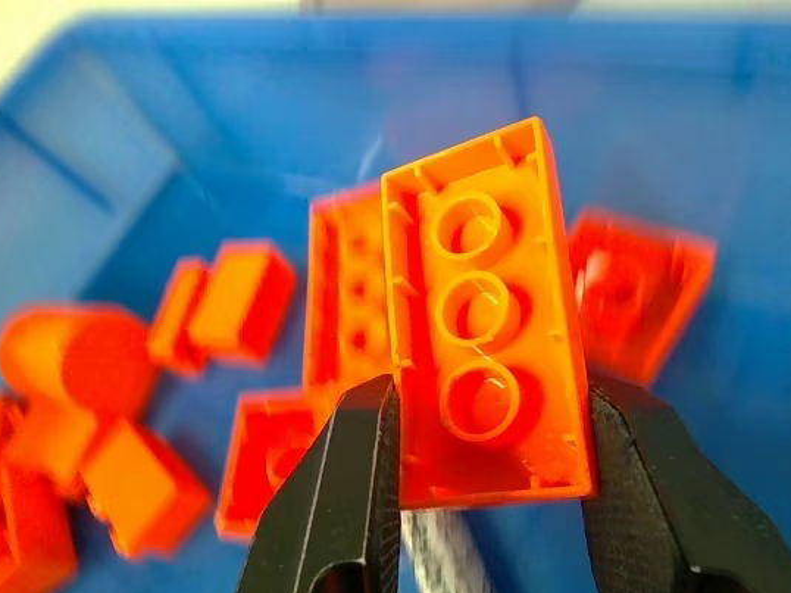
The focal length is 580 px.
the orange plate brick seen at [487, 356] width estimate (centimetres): 3.1
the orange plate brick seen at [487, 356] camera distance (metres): 0.096
